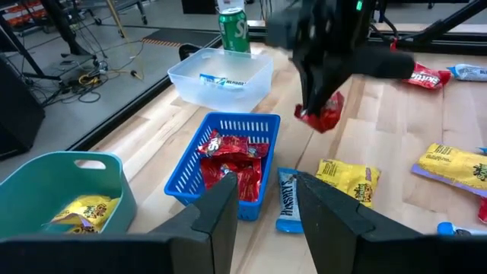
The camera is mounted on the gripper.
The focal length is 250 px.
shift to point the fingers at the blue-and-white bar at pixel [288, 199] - right by 0.040 m, down by 0.115 m
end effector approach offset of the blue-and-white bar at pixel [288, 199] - 0.158 m
